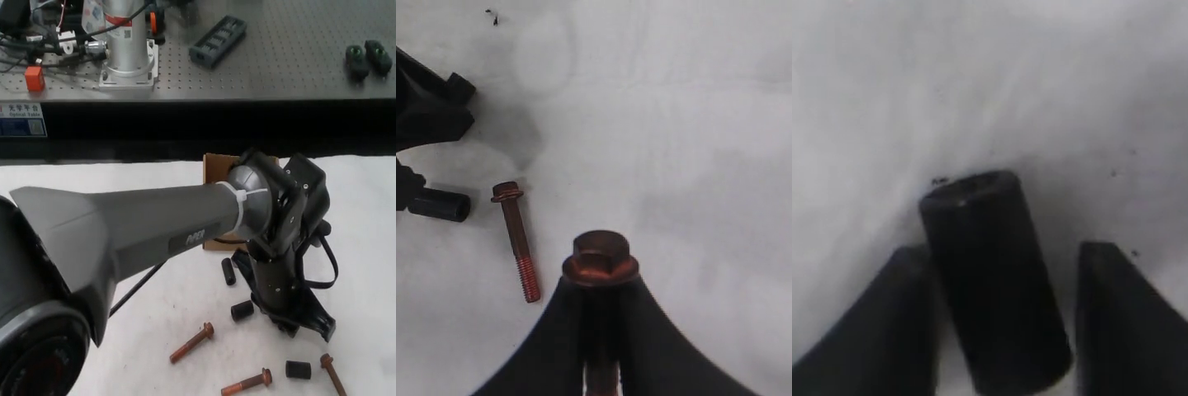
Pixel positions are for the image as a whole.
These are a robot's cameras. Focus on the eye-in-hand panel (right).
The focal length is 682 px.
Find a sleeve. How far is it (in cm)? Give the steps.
Location: (991, 302)
Edge pixels: (963, 179), (1030, 394)
Size in the image = √((1030 - 963)² + (394 - 179)²) = 225 px
Physical size ≈ 3.7 cm
Depth = focal length × physical size / size in the image = 682 × 3.7 / 225 = 11.2 cm
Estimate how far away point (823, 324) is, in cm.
12.1
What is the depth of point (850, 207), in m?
0.120
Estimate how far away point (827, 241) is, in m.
0.120
